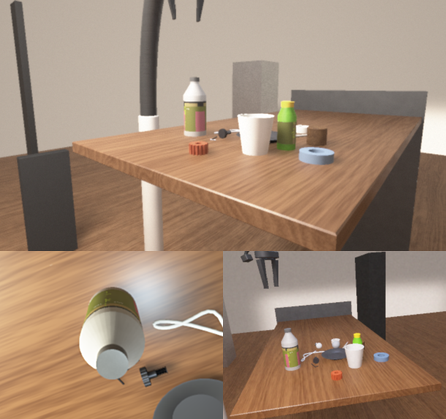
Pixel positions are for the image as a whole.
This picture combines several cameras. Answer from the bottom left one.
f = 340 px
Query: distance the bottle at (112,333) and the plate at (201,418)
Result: about 28 cm
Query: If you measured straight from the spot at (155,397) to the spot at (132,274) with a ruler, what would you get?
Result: about 19 cm
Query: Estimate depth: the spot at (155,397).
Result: about 52 cm
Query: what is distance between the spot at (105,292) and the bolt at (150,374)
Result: about 14 cm
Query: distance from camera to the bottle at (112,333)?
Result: about 33 cm
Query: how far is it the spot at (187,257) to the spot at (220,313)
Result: about 9 cm
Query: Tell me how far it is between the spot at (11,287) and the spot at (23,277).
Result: about 2 cm
